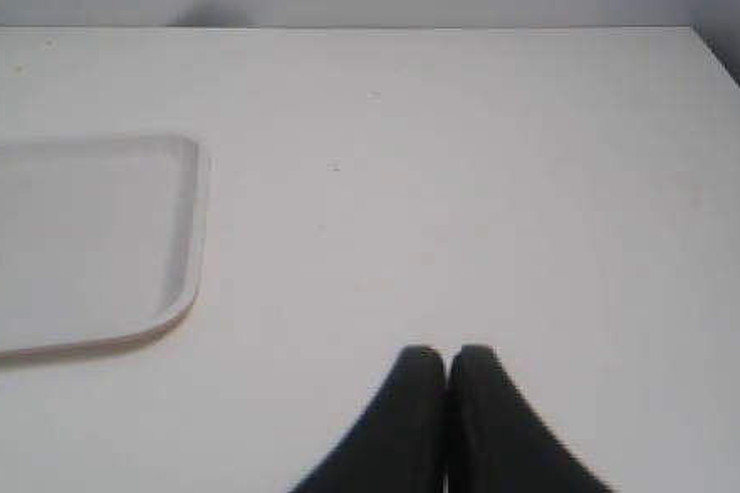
- Forward gap along the gripper's axis between gripper tips and the tray at (52, 243)? Tell me briefly.
- Still 316 millimetres.
- Based on this wrist cam shot, is the tray at (52, 243) left of where the TCP is now? Return a boolean.
- true
